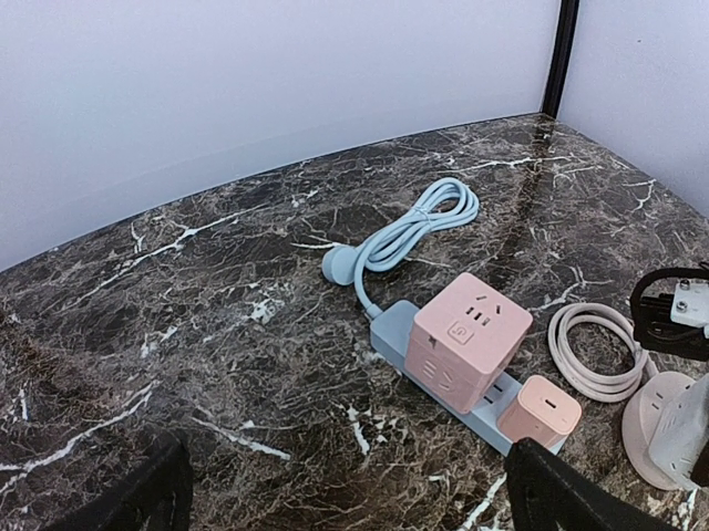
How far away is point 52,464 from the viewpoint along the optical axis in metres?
0.224

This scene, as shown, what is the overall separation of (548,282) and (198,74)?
48.5 cm

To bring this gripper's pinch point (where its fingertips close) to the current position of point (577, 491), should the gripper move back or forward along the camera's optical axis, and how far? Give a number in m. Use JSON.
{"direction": "back", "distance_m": 0.032}

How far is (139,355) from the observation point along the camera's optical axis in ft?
1.009

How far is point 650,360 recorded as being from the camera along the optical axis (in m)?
0.271

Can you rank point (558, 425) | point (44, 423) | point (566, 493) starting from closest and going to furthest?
point (566, 493) → point (558, 425) → point (44, 423)

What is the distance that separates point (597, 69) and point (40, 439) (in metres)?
1.063

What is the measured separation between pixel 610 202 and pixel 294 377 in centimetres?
50.4

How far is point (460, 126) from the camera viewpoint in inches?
25.10

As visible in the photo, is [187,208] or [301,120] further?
[301,120]

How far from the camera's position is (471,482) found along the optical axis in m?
0.226

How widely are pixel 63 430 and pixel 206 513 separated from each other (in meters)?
0.156

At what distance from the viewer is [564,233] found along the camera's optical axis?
415 mm

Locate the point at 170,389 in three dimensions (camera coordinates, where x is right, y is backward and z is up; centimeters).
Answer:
(-14.6, -28.4, -10.3)

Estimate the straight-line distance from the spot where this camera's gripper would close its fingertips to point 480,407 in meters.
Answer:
0.180

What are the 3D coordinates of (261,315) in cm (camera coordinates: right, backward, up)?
(-7.6, -34.1, -4.5)

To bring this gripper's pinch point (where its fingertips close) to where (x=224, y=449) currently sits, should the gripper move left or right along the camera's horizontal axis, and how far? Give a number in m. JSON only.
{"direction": "left", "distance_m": 0.092}

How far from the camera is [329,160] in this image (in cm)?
54.6

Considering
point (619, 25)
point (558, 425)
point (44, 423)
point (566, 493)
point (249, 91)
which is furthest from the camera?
point (619, 25)

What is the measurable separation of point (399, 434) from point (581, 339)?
19.6cm

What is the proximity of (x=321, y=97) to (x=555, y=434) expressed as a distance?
513 mm

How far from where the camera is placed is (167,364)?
30.2 cm

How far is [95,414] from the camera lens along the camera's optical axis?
0.262 m

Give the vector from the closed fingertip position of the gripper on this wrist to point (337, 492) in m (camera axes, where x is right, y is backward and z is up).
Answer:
(-0.008, -0.135, -0.100)

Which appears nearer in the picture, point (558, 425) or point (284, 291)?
point (558, 425)

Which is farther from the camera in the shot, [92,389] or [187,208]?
[187,208]

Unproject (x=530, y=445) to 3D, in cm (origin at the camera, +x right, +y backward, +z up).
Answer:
(4.8, -8.4, -4.7)
